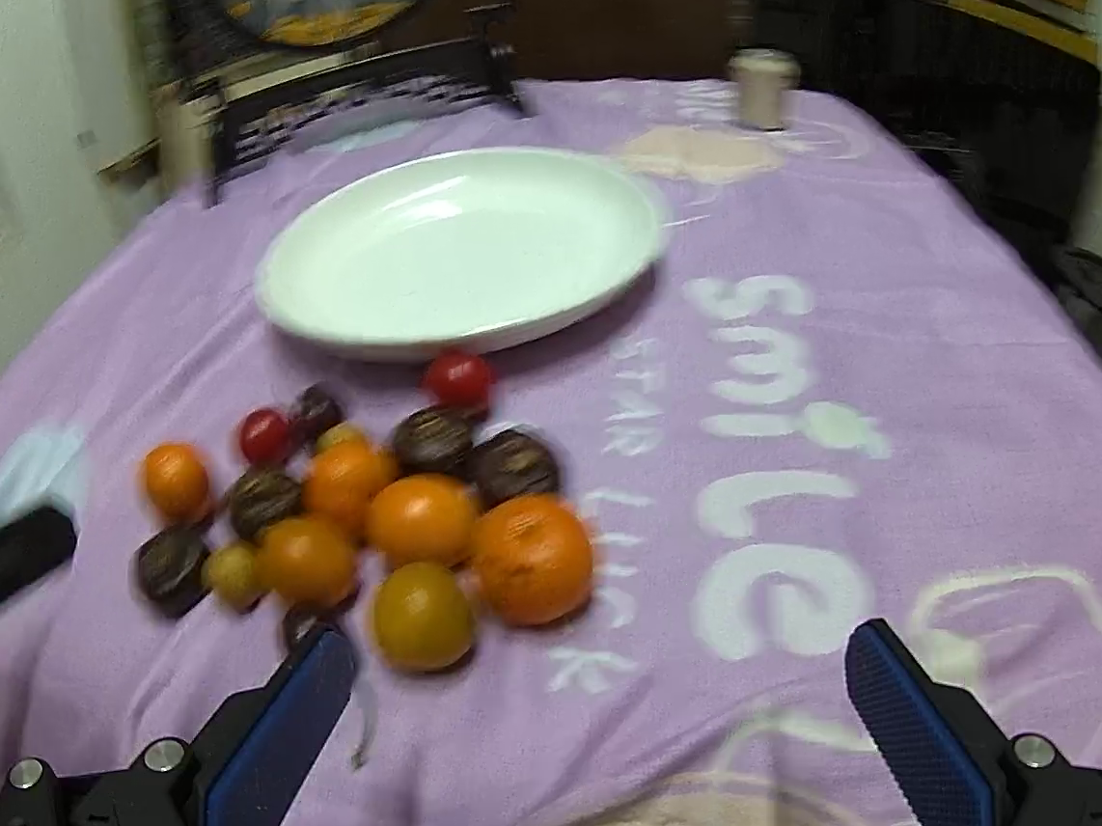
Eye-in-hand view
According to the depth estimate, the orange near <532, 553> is 7.3 inches from the camera.
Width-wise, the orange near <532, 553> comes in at 1.5 inches.
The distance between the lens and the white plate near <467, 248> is 14.4 inches.
